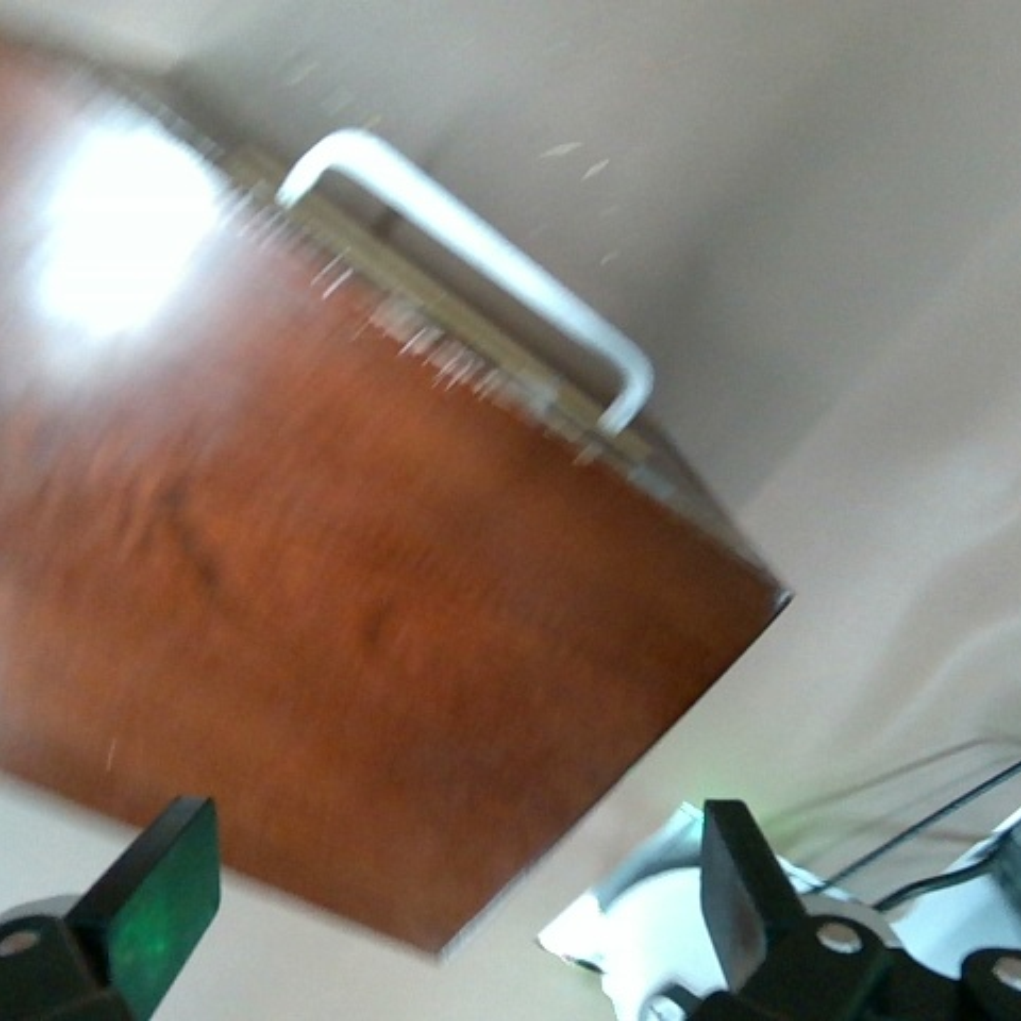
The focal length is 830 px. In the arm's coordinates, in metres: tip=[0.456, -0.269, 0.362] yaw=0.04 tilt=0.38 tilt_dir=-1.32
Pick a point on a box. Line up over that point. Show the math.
Box: pixel (254, 554)
Spot straight below the gripper: (448, 497)
Error right in the picture ≈ -0.074 m
Error up in the picture ≈ -0.018 m
Picture right, in the arm's axes = (cos(yaw), sin(yaw)) = (cos(0.04), sin(0.04)) = (0.999, 0.040)
Picture up, in the arm's axes = (-sin(yaw), cos(yaw)) = (-0.040, 0.999)
Move = error right * picture right + error up * picture up = -0.074 * (0.999, 0.040) + (-0.018) * (-0.040, 0.999) = (-0.073, -0.021) m
Goal = tip + move = (0.456, -0.269) + (-0.073, -0.021) = (0.383, -0.290) m
Length of the move = sqrt((-0.073)^2 + (-0.021)^2) = 0.076 m
Lined up already (within 0.02 m)? 0.076 >= 0.02, so no
